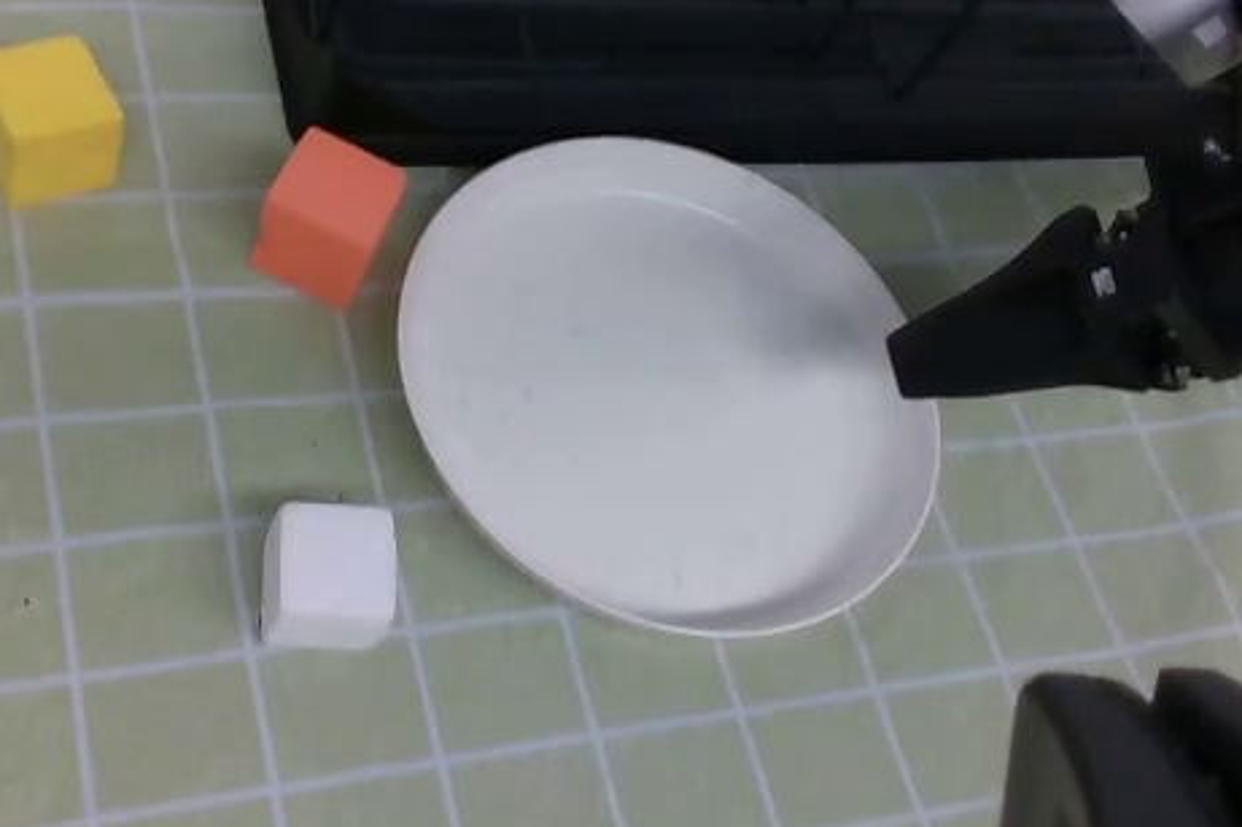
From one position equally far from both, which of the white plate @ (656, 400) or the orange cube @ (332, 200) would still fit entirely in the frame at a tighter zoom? The orange cube.
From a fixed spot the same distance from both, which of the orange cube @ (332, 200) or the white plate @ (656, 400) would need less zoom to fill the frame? The white plate.
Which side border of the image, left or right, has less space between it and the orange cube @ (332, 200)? Left.
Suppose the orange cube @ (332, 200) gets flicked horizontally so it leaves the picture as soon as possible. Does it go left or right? Left.
